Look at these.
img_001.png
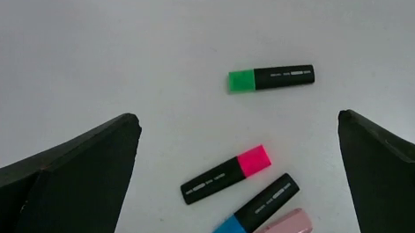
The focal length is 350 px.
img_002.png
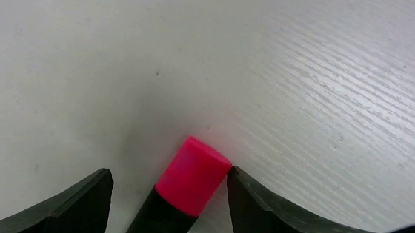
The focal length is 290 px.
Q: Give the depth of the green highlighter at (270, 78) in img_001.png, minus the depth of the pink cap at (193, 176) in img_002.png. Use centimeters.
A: 27.7 centimetres
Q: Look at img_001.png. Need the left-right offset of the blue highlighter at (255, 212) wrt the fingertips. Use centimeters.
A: 1.1 centimetres to the right
